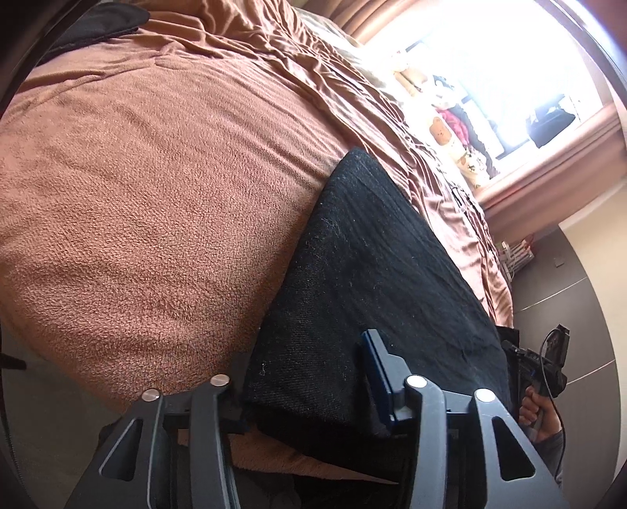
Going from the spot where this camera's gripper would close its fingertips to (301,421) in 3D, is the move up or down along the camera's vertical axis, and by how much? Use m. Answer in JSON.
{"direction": "down", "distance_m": 0.022}

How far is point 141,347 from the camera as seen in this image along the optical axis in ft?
0.243

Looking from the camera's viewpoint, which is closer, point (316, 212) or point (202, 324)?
point (202, 324)

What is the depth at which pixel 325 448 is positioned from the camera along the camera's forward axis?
0.089m

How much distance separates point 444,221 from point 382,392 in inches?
21.72

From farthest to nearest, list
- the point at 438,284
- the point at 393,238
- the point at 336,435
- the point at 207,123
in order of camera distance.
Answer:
1. the point at 438,284
2. the point at 393,238
3. the point at 207,123
4. the point at 336,435

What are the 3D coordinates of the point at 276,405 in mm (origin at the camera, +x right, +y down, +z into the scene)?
(-14, 47, 74)

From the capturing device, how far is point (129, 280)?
0.265 feet

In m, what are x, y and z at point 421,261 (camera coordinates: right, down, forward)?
(0.111, -0.010, 0.233)

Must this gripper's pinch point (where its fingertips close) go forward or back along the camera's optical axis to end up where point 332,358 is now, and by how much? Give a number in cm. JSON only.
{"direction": "back", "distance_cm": 2.8}

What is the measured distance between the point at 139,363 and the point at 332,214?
14.6cm

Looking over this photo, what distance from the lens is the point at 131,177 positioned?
9.7cm

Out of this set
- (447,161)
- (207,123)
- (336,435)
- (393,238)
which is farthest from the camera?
(447,161)

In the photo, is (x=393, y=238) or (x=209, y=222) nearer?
(x=209, y=222)

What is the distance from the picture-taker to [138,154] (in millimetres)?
105

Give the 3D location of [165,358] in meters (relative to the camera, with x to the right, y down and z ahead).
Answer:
(-0.061, 0.035, 0.079)

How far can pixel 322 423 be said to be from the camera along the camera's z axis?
0.265ft

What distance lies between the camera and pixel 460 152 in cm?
133.4

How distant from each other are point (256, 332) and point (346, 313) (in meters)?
0.048

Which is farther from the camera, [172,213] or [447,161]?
[447,161]

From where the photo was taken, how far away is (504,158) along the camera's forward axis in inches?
68.20

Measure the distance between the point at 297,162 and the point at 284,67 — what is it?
11.85 inches

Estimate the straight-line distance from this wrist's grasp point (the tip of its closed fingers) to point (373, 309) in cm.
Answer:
4.3

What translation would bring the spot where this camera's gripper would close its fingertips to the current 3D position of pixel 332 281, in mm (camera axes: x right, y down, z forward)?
(10, -29, 3)

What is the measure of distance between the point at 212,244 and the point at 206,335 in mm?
48

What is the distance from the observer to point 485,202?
1392mm

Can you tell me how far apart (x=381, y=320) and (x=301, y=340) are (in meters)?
0.069
